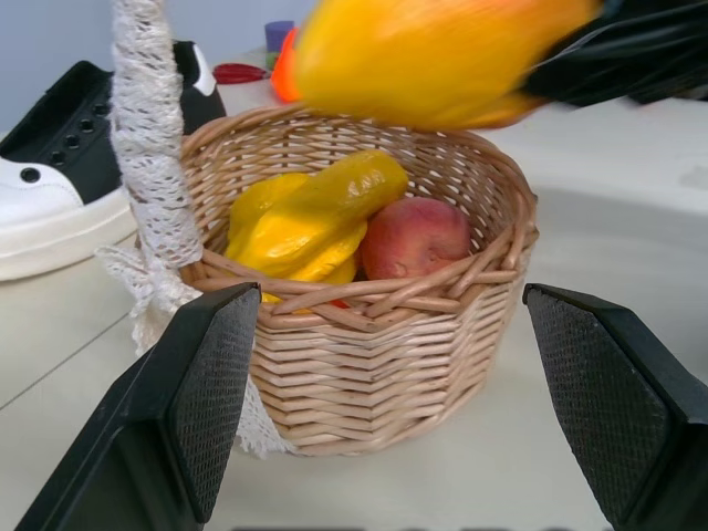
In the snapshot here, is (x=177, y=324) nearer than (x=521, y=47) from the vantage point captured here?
Yes

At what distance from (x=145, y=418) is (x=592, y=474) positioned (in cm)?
7.4

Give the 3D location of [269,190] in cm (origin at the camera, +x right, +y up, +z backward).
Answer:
(-5.6, 5.2, -28.9)

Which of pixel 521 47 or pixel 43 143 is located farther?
pixel 43 143

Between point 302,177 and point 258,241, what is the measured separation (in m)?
0.086

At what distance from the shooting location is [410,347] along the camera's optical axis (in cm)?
17.4

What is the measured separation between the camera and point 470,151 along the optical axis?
0.264 m

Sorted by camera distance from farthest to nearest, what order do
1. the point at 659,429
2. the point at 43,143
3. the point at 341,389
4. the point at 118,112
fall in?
the point at 43,143
the point at 341,389
the point at 118,112
the point at 659,429

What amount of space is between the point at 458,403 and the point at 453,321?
7.7 cm

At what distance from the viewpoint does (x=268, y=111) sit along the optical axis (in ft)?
0.935

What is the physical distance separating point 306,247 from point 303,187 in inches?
1.76

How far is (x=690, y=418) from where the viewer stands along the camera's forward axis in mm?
58

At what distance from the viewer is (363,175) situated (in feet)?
0.842

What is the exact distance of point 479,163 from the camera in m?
0.258

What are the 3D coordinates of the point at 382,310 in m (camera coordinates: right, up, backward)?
(0.010, -0.015, -0.157)

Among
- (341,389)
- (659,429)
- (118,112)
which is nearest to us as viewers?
(659,429)

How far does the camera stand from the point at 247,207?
0.930 feet

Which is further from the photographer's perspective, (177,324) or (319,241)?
(319,241)

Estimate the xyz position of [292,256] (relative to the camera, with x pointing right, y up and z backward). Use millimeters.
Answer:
(-32, 6, -225)

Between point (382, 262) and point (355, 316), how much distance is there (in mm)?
92

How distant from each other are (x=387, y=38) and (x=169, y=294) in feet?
0.364

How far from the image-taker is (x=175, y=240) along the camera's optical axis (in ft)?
0.500

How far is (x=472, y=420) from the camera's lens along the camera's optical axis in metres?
0.228
